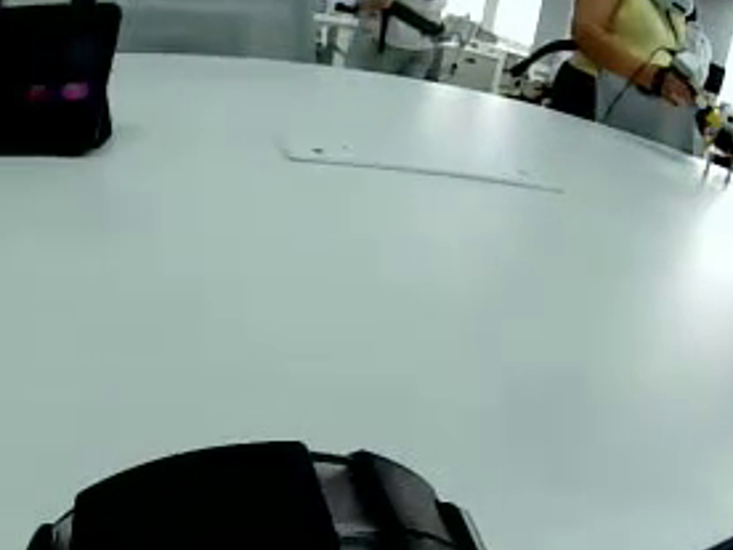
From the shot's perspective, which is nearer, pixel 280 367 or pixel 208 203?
pixel 280 367

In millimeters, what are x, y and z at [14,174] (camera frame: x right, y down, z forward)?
(-263, -84, 362)

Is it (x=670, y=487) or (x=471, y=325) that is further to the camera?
(x=471, y=325)

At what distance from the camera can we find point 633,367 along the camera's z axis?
11.73 inches

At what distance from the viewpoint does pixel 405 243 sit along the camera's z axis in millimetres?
374

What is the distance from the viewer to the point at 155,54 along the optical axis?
0.978 m

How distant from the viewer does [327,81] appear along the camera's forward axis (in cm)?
93.7

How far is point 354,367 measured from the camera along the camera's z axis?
0.798ft

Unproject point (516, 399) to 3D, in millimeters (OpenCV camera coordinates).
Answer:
(70, 56, 249)

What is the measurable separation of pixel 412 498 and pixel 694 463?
8.98 inches

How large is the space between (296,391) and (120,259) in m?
0.133

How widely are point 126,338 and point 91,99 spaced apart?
0.902ft

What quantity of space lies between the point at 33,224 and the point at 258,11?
94.2cm

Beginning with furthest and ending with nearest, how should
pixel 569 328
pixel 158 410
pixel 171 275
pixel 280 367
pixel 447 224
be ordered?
pixel 447 224 → pixel 569 328 → pixel 171 275 → pixel 280 367 → pixel 158 410

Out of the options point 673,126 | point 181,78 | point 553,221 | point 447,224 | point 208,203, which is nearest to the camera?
point 208,203

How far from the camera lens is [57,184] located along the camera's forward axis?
356mm

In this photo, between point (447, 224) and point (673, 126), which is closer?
point (447, 224)

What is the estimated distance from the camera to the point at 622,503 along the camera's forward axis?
20.2cm

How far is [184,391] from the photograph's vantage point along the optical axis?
206 millimetres

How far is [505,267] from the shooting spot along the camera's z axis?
0.379 meters

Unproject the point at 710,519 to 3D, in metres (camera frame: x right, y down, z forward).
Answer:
(0.159, 0.102, 0.200)

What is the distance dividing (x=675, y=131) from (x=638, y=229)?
42.90 inches

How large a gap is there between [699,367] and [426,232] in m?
0.214
